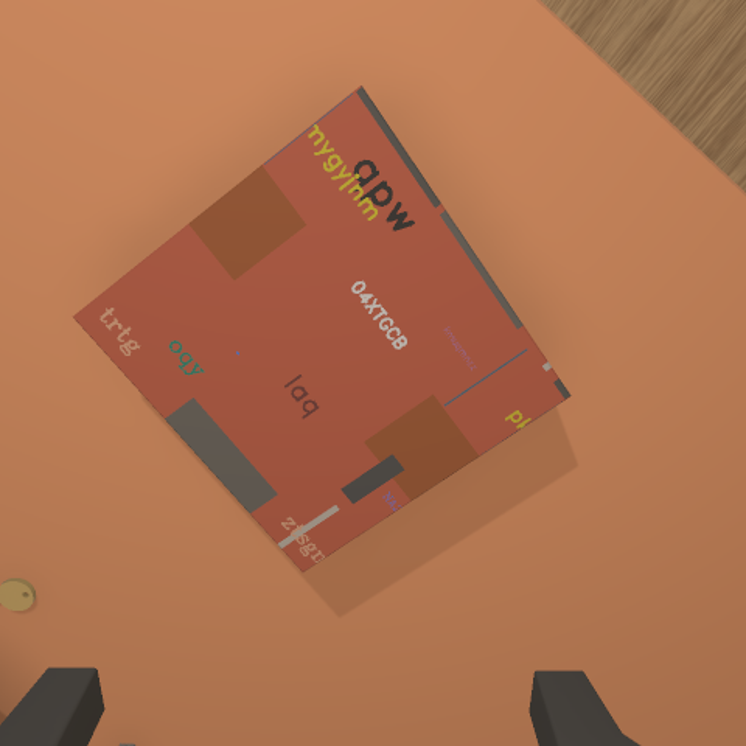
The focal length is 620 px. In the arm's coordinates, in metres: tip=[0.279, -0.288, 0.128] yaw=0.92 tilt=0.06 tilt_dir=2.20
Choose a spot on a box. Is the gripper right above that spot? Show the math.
Box: at (327, 338)
Where the gripper would land: (343, 363)
Error right in the image: about -0.007 m
Error up in the image: about 0.012 m
Image right, in the arm's axes = (cos(yaw), sin(yaw)) = (cos(0.92), sin(0.92)) = (0.606, 0.796)
Image up, in the arm's axes = (-sin(yaw), cos(yaw)) = (-0.796, 0.606)
Move = error right * image right + error up * image up = -0.007 * (0.606, 0.796) + 0.012 * (-0.796, 0.606) = (-0.014, 0.002) m
Target = tip + move = (0.279, -0.288) + (-0.014, 0.002) = (0.265, -0.286) m
Length of the move = sqrt((-0.014)^2 + 0.002^2) = 0.014 m
Lined up (within 0.02 m)? 0.014 < 0.02, so yes
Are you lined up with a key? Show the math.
Key: at (5, 596)
Where the gripper would land: (343, 363)
Error right in the image: about -0.204 m
Error up in the image: about -0.161 m
Image right, in the arm's axes = (cos(yaw), sin(yaw)) = (cos(0.92), sin(0.92)) = (0.606, 0.796)
Image up, in the arm's axes = (-sin(yaw), cos(yaw)) = (-0.796, 0.606)
Move = error right * image right + error up * image up = -0.204 * (0.606, 0.796) + (-0.161) * (-0.796, 0.606) = (0.005, -0.260) m
Target = tip + move = (0.279, -0.288) + (0.005, -0.260) = (0.284, -0.548) m
Length of the move = sqrt(0.005^2 + (-0.260)^2) = 0.260 m
Lined up (within 0.02 m)? 0.260 >= 0.02, so no
